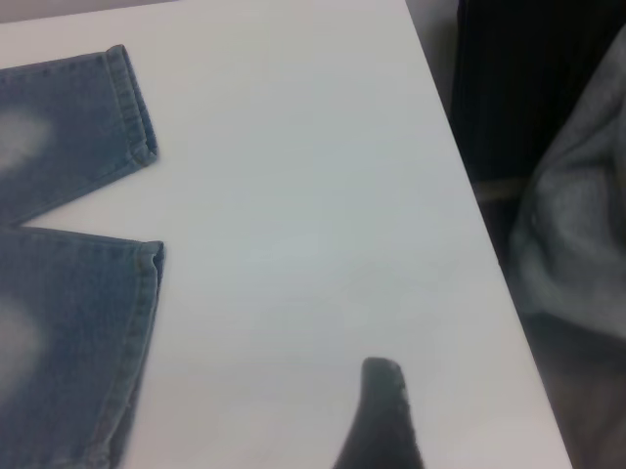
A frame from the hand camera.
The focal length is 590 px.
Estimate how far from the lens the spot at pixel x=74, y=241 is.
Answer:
The camera's distance to the spot at pixel x=74, y=241 comes out to 496 millimetres.
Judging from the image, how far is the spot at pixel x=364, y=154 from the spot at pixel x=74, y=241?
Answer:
The spot at pixel x=74, y=241 lies at a distance from the spot at pixel x=364, y=154 of about 258 millimetres.
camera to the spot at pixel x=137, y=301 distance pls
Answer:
The camera's distance to the spot at pixel x=137, y=301 comes out to 462 millimetres.
